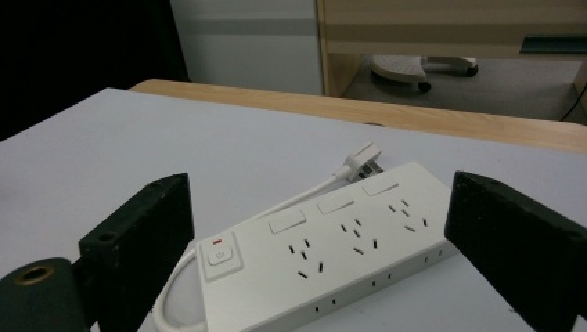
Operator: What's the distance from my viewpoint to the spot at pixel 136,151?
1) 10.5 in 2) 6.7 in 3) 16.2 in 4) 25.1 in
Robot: 3
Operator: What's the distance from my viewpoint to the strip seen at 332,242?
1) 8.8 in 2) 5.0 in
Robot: 1
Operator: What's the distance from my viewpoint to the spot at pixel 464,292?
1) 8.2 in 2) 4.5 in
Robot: 1
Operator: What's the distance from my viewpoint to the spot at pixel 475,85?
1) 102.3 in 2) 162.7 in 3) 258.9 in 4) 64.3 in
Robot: 4
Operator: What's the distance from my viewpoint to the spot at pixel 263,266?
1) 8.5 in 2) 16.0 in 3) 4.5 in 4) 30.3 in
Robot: 1
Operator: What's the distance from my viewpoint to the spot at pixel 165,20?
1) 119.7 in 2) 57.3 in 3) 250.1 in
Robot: 2
